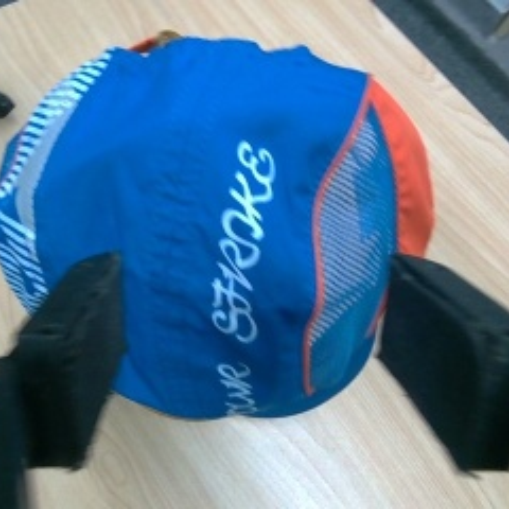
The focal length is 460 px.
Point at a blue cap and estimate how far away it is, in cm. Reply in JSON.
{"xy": [211, 213], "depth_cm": 12.9}
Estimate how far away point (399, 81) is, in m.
0.472
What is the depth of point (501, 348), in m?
0.067
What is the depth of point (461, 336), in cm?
7.3
